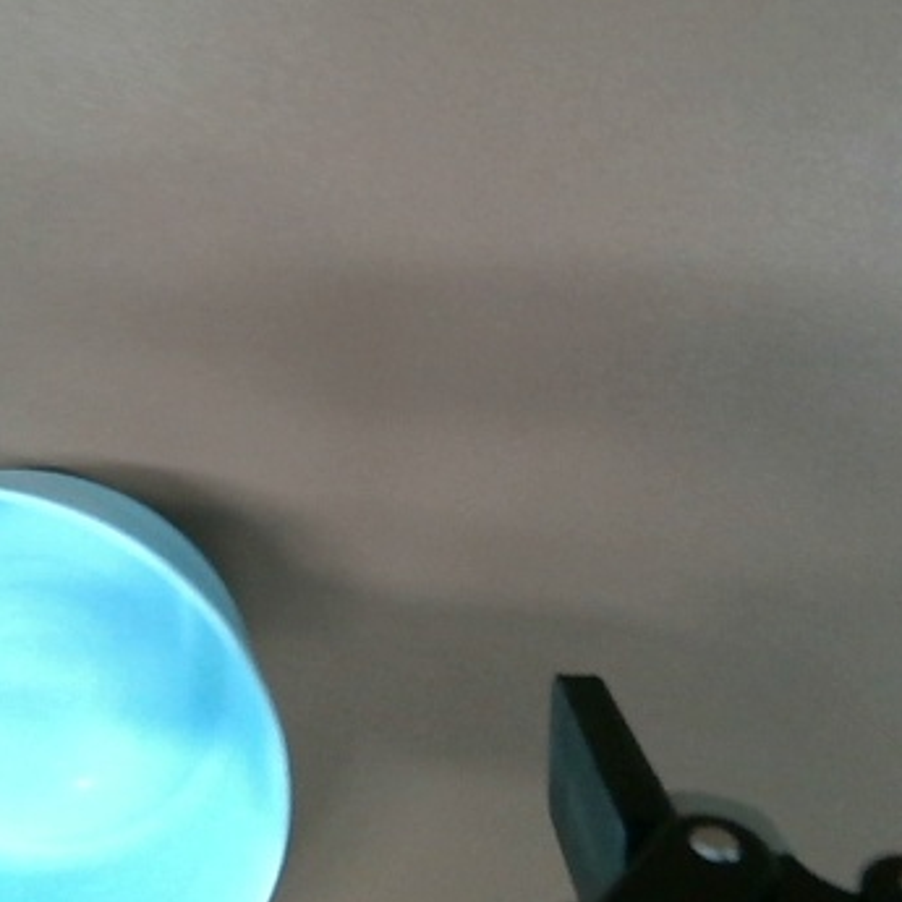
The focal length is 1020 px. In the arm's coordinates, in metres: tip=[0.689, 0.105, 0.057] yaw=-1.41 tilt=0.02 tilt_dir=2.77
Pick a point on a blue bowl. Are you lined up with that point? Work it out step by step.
Blue bowl: pixel (124, 824)
Where the gripper would land: (286, 569)
Error right in the image ≈ -0.038 m
Error up in the image ≈ -0.059 m
Image right, in the arm's axes = (cos(yaw), sin(yaw)) = (cos(-1.41), sin(-1.41)) = (0.160, -0.987)
Image up, in the arm's axes = (-sin(yaw), cos(yaw)) = (0.987, 0.160)
Move = error right × image right + error up × image up = -0.038 × (0.160, -0.987) + (-0.059) × (0.987, 0.160) = (-0.064, 0.028) m
Goal = tip + move = (0.689, 0.105) + (-0.064, 0.028) = (0.625, 0.133) m
Length of the move = √((-0.064)² + 0.028²) = 0.070 m
Lined up (within 0.02 m)? 0.070 ≥ 0.02, so no
